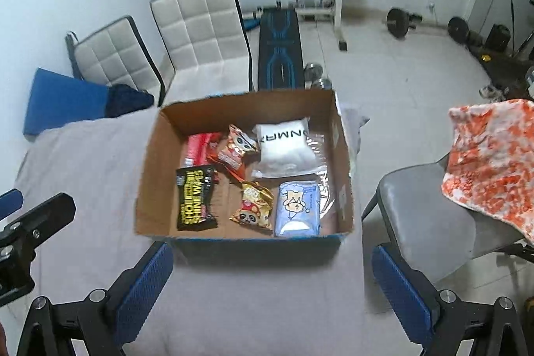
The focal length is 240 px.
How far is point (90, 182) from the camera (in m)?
0.510
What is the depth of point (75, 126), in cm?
60.9
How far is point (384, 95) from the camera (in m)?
1.423
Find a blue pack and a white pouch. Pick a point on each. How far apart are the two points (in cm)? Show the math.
Blue pack: pixel (298, 198), depth ≈ 40.4 cm
White pouch: pixel (287, 155), depth ≈ 41.0 cm
Gap in the image plane ≈ 7.4 cm
Depth gap = 41.0 − 40.4 = 0.6 cm
Straight-line distance = √(gap in the image plane² + depth gap²) = √(7.4² + 0.6²) = 7.4 cm
